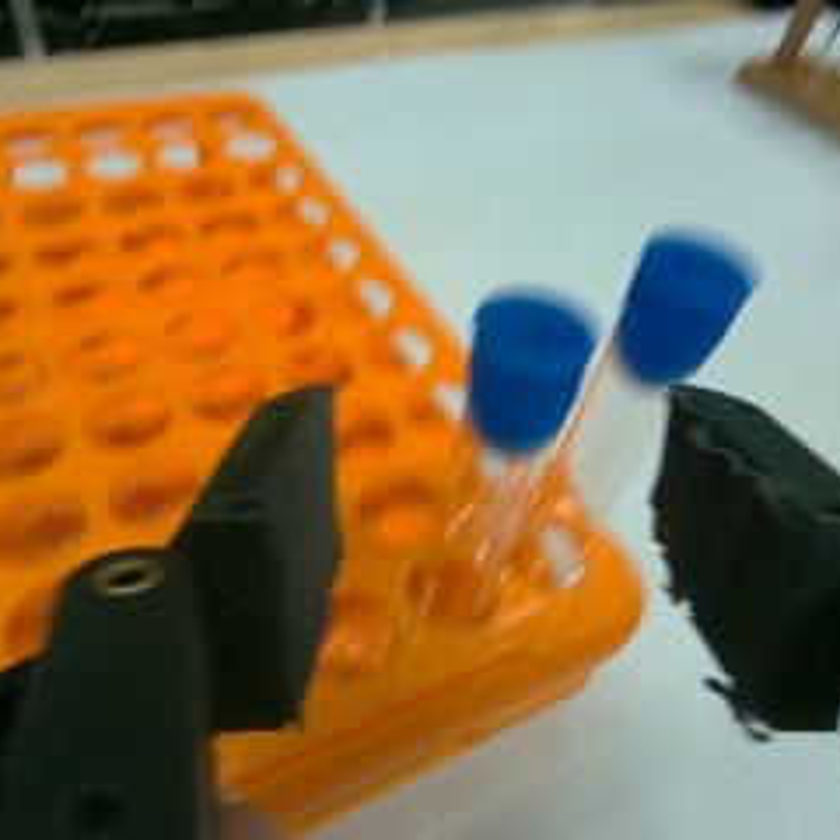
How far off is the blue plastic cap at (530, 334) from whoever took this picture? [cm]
Estimated at 9.9 centimeters.
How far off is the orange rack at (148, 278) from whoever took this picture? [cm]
Estimated at 20.6 centimeters.
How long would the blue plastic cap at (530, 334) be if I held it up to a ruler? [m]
I'd put the blue plastic cap at (530, 334) at 0.021 meters.
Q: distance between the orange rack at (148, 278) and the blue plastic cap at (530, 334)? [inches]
5.6 inches
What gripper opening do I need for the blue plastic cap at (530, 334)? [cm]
1.4 centimeters or so.
